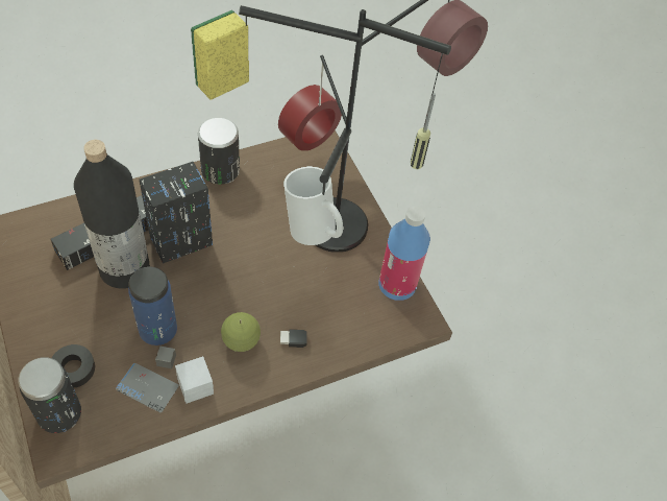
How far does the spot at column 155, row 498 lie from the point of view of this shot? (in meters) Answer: 1.77
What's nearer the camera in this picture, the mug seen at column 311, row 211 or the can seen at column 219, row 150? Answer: mug
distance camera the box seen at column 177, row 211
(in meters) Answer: 1.31
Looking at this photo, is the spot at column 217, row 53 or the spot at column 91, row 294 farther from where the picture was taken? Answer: spot at column 91, row 294
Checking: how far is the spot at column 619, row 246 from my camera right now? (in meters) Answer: 2.27
